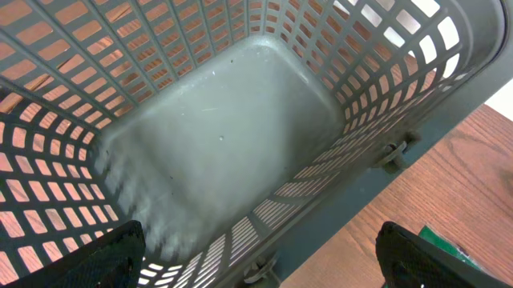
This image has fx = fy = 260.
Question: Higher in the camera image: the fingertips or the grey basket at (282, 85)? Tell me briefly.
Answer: The grey basket at (282, 85) is higher in the camera image.

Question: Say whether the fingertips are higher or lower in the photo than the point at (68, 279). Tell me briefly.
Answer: The fingertips are higher in the photo.

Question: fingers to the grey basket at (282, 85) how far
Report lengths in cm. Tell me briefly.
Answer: approx 35.1 centimeters

